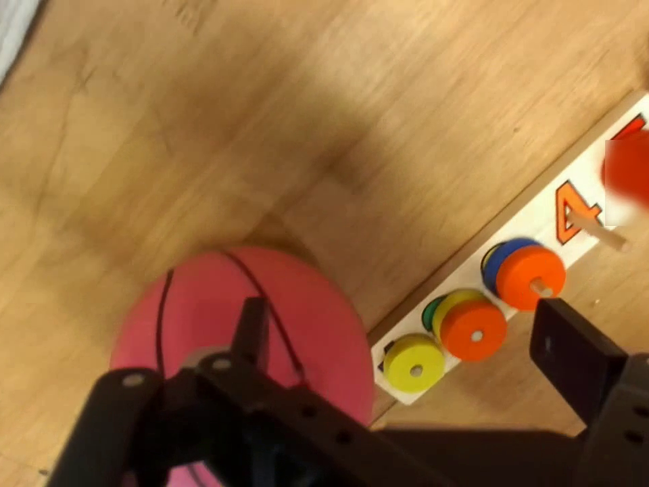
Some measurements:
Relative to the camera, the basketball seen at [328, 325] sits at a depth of 20.2 cm.
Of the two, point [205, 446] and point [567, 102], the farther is point [567, 102].
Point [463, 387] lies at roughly 33.7 cm from the camera.
